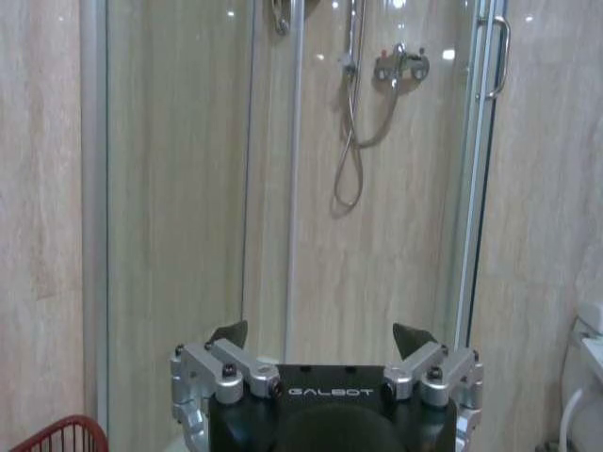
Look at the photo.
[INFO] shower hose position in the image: (351, 141)
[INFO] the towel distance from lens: towel not visible
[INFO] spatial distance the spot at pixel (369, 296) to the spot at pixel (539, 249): 2.1ft
